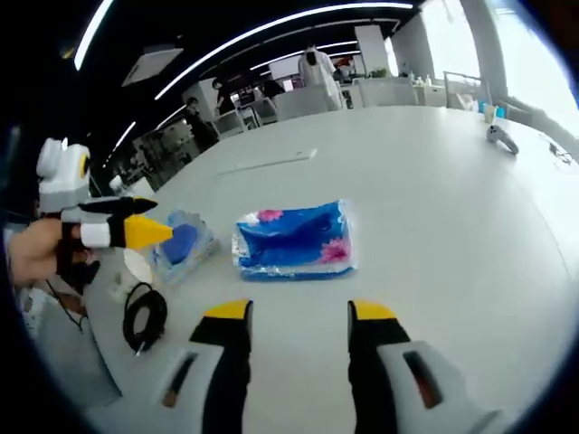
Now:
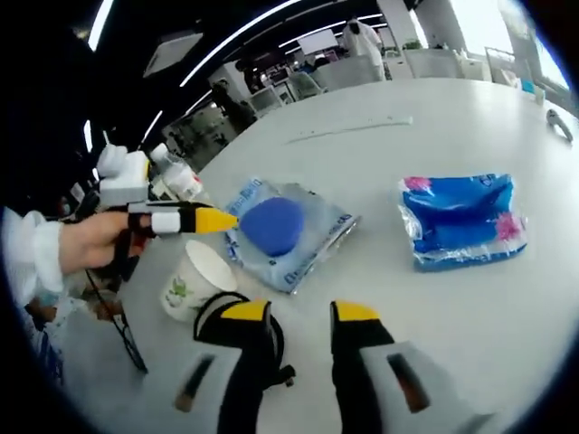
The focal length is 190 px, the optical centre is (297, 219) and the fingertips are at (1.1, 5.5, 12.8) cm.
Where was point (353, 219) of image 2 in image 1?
[213, 241]
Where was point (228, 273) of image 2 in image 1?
[148, 272]
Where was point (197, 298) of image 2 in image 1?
[127, 286]
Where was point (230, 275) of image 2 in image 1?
[149, 273]
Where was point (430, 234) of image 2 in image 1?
[259, 254]
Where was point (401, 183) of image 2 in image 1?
[248, 216]
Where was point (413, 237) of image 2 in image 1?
[238, 255]
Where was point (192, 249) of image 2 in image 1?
[126, 253]
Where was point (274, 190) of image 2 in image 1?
[186, 218]
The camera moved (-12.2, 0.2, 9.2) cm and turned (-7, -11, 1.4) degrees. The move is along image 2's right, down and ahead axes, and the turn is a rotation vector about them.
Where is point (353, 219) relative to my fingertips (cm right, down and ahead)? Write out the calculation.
Match in image 1: (213, 241)
Lens distortion: too large to triangulate
Estimated depth ≈ 18.5 cm
Right of the camera = (x − centre x) × depth ÷ focal length = (353 − 297) × 18.5 ÷ 190 = 5.5 cm
Down from the camera = (y − centre y) × depth ÷ focal length = (219 − 219) × 18.5 ÷ 190 = 0.0 cm
From the fingertips = (right, down, depth) − fingertips = (5.5, 0.0, 18.5) − (1.1, 5.5, 12.8) = (4.4, -5.5, 5.7) cm
Between the fingers? no
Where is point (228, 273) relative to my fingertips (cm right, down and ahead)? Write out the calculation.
Match in image 1: (148, 272)
Lens distortion: too large to triangulate
Estimated depth ≈ 20.9 cm
Right of the camera ≈ -8.2 cm
Down from the camera ≈ 6.5 cm
From the fingertips = (right, down, depth) − fingertips = (-8.2, 6.5, 20.9) − (1.1, 5.5, 12.8) = (-9.3, 1.0, 8.1) cm
Between the fingers? no
